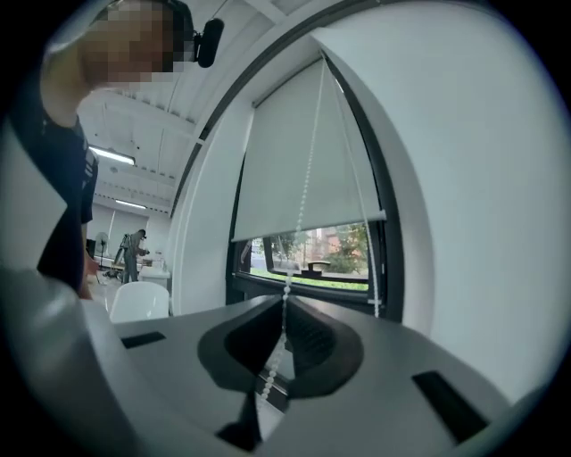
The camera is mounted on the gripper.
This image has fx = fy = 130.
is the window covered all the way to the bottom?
no, the bottom is uncovered
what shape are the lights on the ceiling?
they're long and thin, like straight bars.
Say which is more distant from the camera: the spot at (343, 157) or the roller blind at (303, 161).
the roller blind at (303, 161)
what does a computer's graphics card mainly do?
renders images for the screen
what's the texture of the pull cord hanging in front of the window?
beaded, with little round balls
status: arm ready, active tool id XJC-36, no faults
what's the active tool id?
the active tool id is XJC-36.
